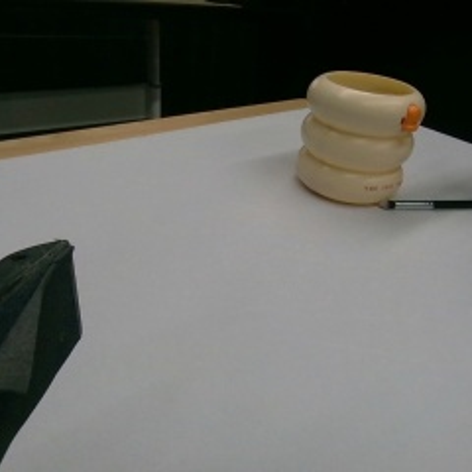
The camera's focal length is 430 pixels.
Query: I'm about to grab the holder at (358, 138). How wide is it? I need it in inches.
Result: 3.8
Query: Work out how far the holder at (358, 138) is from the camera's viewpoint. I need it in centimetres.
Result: 35.2
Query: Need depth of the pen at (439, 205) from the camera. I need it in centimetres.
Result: 40.4
